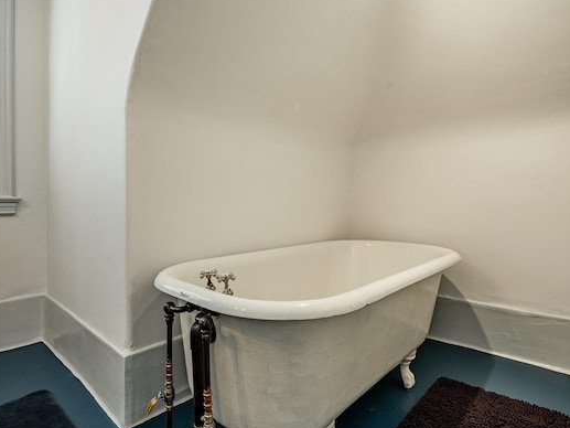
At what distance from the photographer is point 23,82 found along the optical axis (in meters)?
1.81

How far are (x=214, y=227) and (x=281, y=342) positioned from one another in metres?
0.75

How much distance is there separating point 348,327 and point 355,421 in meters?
0.54

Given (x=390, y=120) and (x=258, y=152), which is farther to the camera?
(x=390, y=120)

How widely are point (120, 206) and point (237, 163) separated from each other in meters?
0.60

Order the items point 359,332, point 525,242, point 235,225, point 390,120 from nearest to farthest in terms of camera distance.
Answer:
point 359,332
point 235,225
point 525,242
point 390,120

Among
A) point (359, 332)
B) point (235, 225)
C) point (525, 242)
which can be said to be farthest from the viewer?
point (525, 242)

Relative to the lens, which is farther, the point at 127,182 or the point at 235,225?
the point at 235,225

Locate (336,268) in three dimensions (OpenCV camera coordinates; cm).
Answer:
(31, 33, 209)

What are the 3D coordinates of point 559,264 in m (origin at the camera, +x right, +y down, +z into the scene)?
(1.43, 0.26, 1.84)

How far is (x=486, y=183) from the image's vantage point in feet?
6.57

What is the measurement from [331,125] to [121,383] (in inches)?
71.5

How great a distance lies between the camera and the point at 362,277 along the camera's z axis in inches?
83.4

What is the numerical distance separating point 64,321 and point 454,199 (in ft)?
7.57

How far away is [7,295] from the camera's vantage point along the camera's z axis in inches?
70.6

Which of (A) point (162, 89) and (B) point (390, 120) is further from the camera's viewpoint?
(B) point (390, 120)

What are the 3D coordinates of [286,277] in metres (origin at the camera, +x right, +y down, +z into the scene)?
(0.00, 0.32, 1.72)

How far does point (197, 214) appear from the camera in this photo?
1.45m

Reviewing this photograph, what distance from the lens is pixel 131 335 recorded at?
1.24 meters

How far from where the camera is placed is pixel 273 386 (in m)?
0.93

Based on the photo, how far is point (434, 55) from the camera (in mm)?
1969

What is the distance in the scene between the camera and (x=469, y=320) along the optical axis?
2.09 m

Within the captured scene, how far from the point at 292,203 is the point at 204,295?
3.77ft
